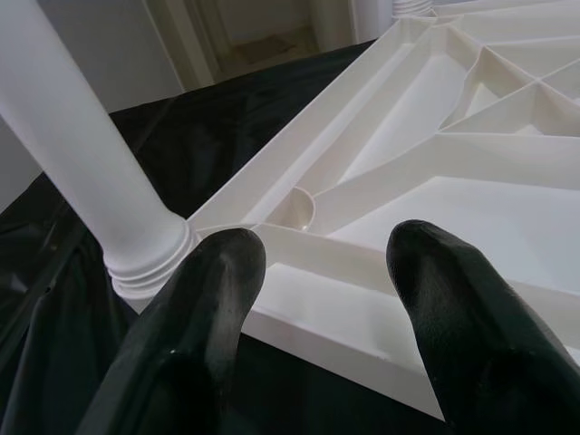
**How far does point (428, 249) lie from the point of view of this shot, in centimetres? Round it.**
8

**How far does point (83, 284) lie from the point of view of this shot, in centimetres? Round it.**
28

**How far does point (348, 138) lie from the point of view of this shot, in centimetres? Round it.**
27

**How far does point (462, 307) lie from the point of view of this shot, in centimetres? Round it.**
7

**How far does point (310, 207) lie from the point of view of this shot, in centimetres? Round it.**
20

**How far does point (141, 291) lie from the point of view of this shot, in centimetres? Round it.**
19

